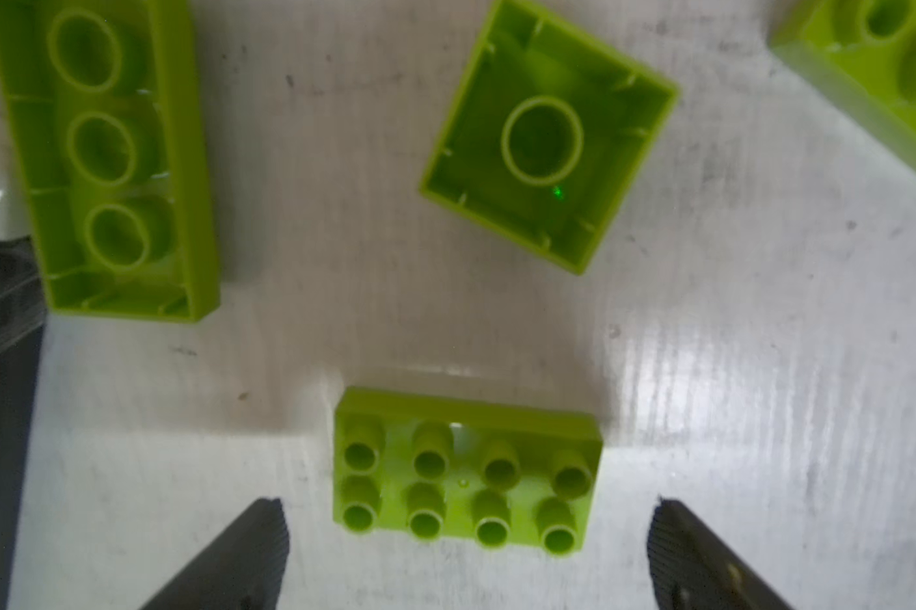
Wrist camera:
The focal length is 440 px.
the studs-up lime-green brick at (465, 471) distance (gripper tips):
1.0 cm
